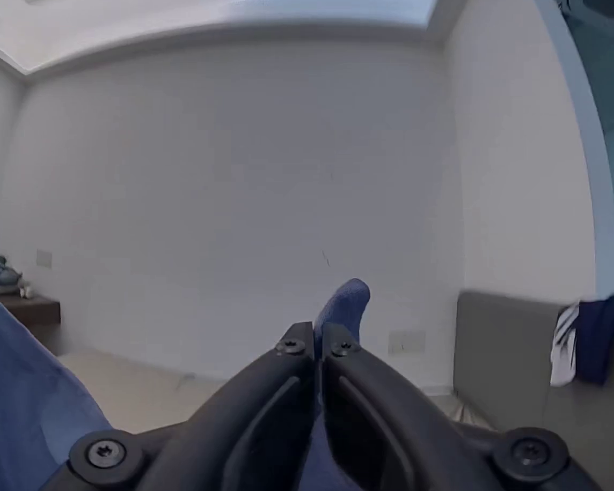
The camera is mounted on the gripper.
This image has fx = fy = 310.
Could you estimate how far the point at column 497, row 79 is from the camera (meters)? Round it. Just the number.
0.96
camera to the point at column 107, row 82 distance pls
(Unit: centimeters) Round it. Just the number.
168
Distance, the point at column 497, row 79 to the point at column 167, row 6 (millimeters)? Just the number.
1881
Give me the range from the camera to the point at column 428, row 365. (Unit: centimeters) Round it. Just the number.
135
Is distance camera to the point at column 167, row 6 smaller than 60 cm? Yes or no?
No
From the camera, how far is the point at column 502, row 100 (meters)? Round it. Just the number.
0.95
